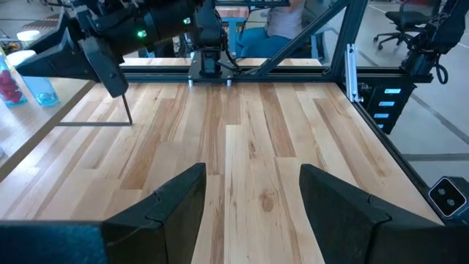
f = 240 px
> My camera shows the bottle @ [39, 86]; should I move up or down in this frame to point straight at it?
up
> The bottle @ [39, 86]: still ahead of the fingertips after they advance 8.3 cm in the direction they face?
yes
> How far do the fingertips need to slide left or right to match up with the bottle @ [39, 86] (cm)?
24.9 cm to the left
